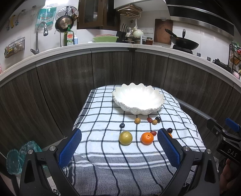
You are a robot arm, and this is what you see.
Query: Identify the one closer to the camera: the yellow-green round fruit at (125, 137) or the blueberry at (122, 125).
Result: the yellow-green round fruit
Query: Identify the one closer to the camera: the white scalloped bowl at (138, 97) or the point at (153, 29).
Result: the white scalloped bowl at (138, 97)
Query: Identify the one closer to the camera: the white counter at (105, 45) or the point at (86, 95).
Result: the white counter at (105, 45)
